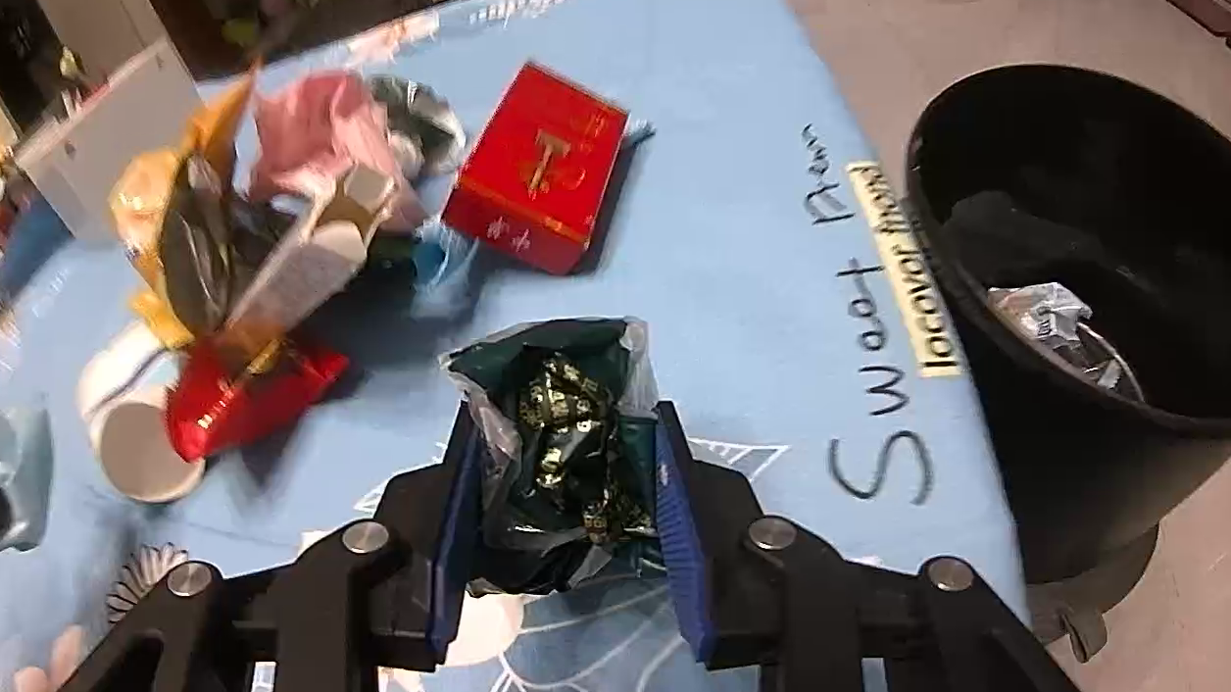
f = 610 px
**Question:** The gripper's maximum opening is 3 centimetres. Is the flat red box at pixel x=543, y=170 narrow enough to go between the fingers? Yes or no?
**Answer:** No

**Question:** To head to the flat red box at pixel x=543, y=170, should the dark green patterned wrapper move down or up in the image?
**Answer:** up

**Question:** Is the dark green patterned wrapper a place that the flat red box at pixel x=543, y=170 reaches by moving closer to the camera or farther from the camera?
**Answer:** closer

